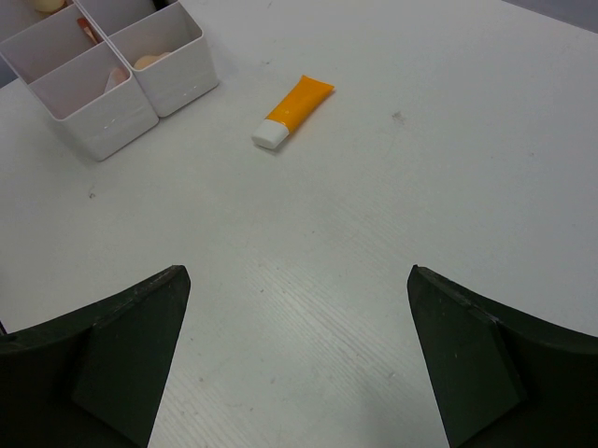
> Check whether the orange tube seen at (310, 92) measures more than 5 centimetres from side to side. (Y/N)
N
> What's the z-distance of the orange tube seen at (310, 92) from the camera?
approximately 42.9 centimetres
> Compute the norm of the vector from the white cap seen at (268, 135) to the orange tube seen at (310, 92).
approximately 8.1 centimetres
